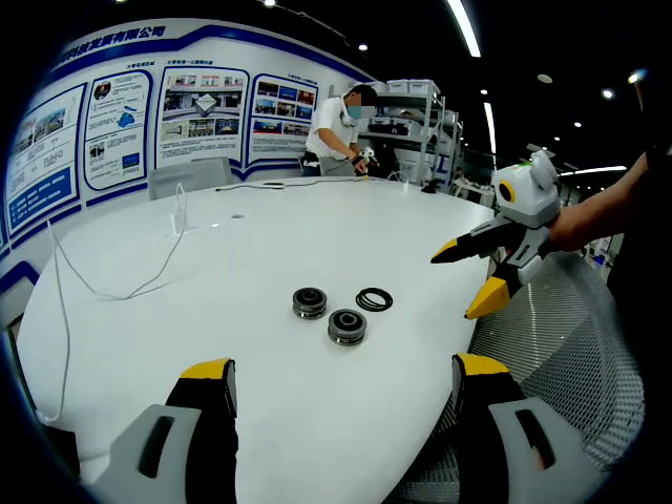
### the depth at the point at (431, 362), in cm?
20.8 centimeters

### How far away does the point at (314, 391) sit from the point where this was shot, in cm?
17.2 centimeters

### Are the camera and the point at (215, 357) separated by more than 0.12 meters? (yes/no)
yes

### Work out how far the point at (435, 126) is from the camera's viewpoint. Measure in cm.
251.4 centimeters

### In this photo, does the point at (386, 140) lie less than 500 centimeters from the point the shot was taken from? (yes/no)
yes

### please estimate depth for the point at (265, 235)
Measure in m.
0.467 meters

